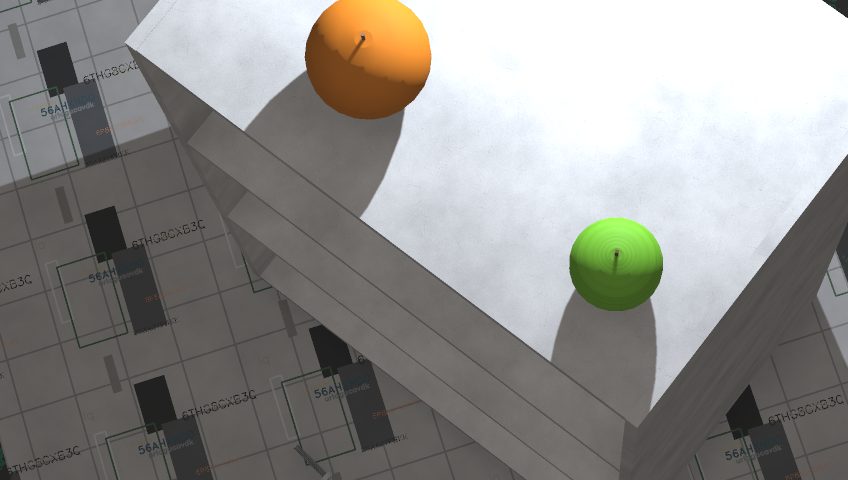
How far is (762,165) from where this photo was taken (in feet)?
5.750

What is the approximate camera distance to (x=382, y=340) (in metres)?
2.474

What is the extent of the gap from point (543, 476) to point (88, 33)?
621 millimetres

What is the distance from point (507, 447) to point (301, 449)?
19.2cm

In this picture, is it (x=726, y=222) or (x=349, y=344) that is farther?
(x=349, y=344)

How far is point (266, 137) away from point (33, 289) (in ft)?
2.602

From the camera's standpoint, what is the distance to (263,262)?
2.472 metres

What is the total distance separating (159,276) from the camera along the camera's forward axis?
8.236ft

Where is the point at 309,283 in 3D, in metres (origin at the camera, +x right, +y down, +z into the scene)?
(-0.108, 0.041, 2.490)

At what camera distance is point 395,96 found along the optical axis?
5.643ft

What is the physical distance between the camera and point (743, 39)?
69.81 inches

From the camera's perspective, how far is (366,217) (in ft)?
5.774

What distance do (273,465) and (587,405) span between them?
1.869 feet

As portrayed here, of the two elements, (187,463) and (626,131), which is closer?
(626,131)

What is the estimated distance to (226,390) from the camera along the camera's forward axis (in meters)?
2.481

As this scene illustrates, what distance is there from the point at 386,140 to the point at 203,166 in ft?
1.207

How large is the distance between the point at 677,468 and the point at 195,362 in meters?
0.472

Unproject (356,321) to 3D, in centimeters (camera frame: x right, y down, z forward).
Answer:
(-6.3, 7.7, 247.9)

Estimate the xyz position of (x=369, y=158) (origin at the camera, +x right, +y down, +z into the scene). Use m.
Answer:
(-0.037, -0.055, 1.769)

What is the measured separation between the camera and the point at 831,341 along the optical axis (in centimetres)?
245.9
